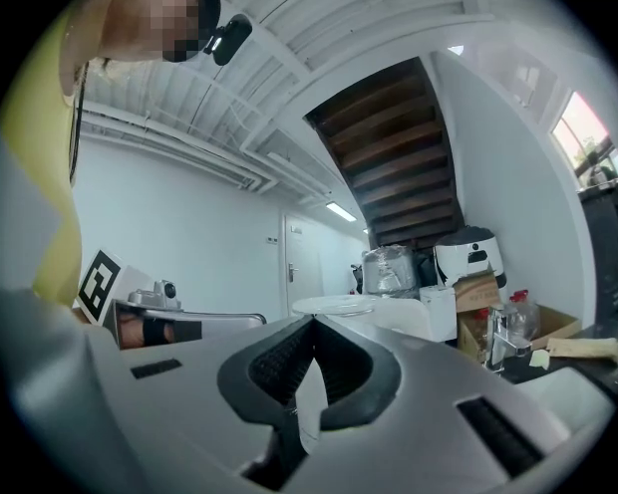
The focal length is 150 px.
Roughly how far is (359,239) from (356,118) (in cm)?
411.6

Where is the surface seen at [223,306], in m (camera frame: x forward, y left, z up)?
(1.733, 1.103, -0.765)

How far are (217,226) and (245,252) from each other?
0.534 m

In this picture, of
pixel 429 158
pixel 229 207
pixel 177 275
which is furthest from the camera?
pixel 229 207

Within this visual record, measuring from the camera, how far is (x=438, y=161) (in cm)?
122.7

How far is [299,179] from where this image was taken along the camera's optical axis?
7.493ft

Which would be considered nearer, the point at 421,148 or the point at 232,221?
the point at 421,148

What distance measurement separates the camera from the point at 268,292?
2.248m

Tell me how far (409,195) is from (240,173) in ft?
7.692

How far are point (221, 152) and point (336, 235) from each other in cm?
315.4

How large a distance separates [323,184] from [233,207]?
1498 millimetres

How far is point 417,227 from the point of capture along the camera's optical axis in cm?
200.9

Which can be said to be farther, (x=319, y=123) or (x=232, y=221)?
(x=232, y=221)

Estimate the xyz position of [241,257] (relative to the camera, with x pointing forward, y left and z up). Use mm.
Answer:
(2046, 959, -149)

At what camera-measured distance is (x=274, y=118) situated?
4.039 feet

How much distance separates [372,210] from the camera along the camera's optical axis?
2073 mm

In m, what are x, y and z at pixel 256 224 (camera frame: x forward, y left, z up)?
(2.322, 0.835, 0.357)

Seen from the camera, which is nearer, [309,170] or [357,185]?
[357,185]

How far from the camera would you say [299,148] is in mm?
1891

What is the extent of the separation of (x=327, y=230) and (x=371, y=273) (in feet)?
7.854

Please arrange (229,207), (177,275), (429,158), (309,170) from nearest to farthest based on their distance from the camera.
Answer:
(429,158) < (177,275) < (229,207) < (309,170)

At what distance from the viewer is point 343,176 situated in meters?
1.787

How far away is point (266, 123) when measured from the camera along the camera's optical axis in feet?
4.024
